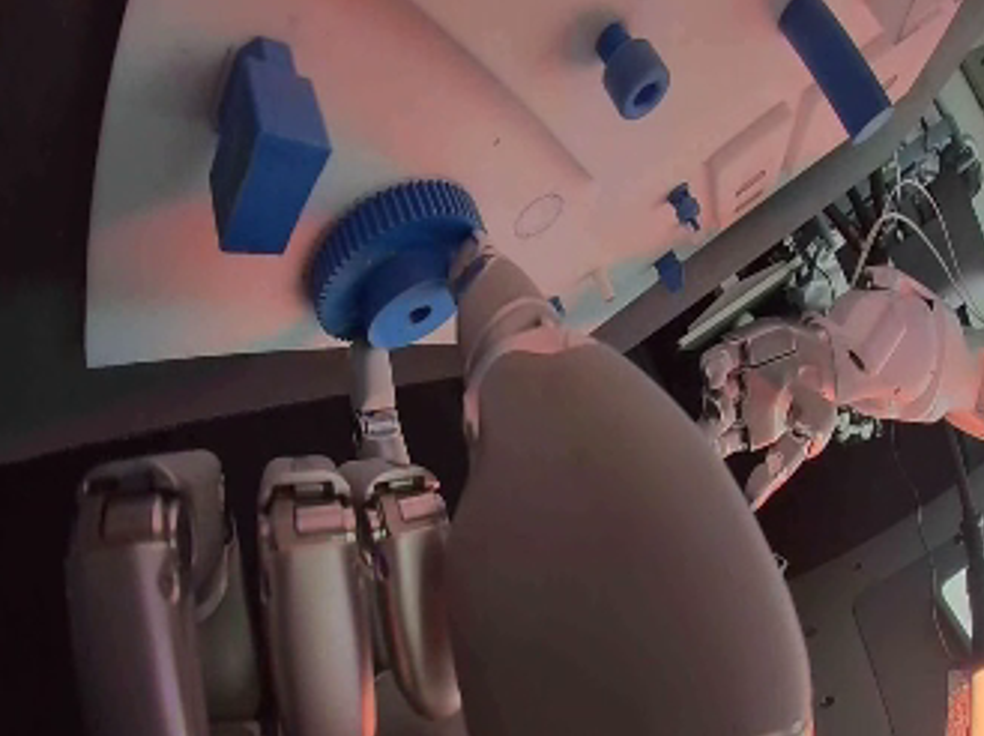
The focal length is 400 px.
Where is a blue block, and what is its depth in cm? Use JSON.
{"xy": [267, 142], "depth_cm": 4.7}
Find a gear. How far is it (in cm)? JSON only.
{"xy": [396, 258], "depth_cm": 11.3}
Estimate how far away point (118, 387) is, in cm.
11.2
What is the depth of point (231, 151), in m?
0.053
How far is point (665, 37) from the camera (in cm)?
7.8
